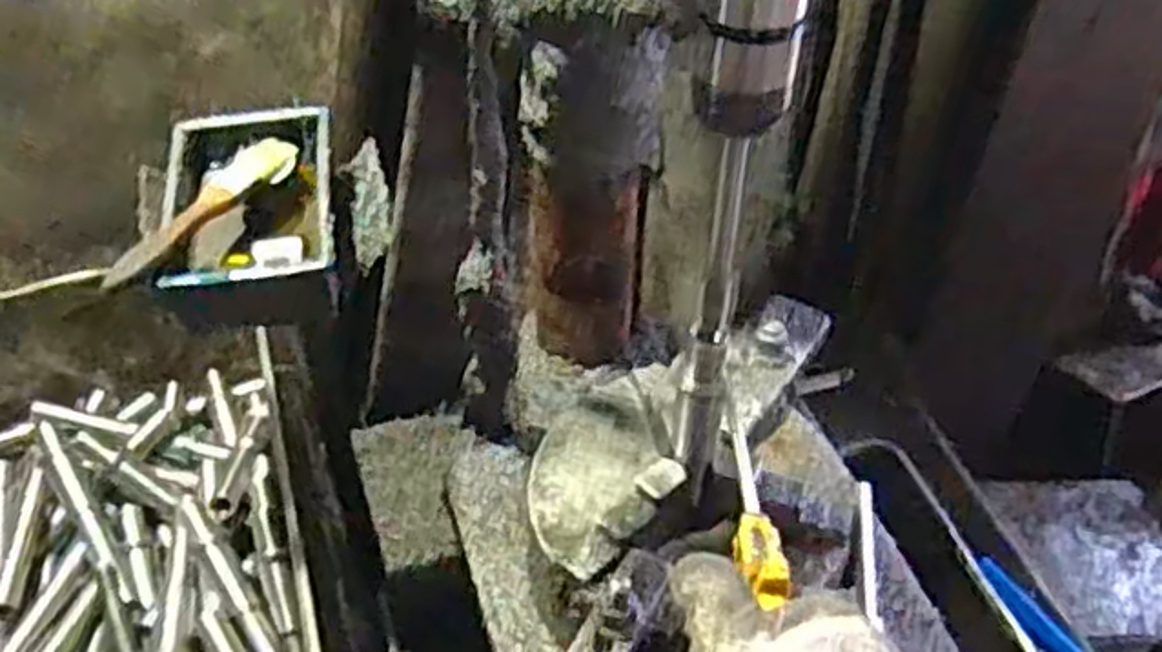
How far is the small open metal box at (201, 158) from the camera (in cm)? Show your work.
Edge pixels: (244, 111), (244, 281)
Physical span parallel to the image plane ≈ 10.3 cm
Span in the image = 281 − 111 = 170 px
Focal length ≈ 1130 px
Distance from the camera = focal length × physical span ÷ span in the image = 1130 × 10.3 ÷ 170 = 68.5 cm
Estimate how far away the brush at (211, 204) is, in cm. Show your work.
Edge pixels: (101, 282), (299, 151)
Physical span parallel to the image plane ≈ 13.8 cm
Span in the image = √((299 − 101)² + (282 − 151)²) = 237 px
Distance from the camera = focal length × physical span ÷ span in the image = 1130 × 13.8 ÷ 237 = 65.8 cm
